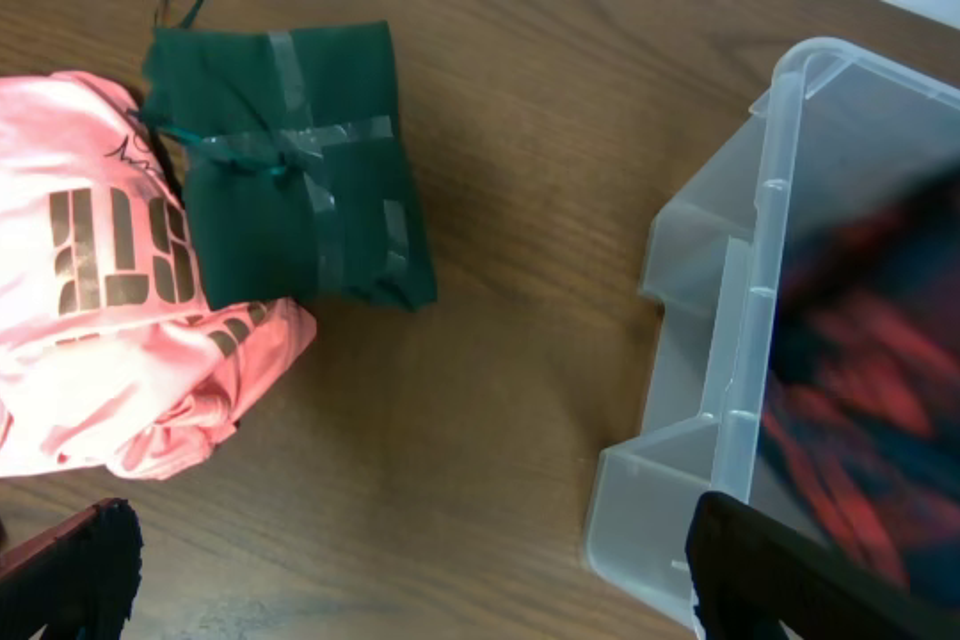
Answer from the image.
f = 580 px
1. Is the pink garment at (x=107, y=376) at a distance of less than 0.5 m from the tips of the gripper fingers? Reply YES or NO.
YES
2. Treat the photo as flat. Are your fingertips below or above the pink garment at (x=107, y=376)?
below
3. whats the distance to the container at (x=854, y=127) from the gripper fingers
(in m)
around 0.327 m
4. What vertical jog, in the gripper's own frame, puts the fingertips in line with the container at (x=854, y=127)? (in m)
up 0.033 m
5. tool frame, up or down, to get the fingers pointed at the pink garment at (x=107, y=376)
down
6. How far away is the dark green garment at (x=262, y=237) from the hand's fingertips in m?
around 0.209 m
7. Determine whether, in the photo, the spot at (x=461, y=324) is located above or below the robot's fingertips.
above
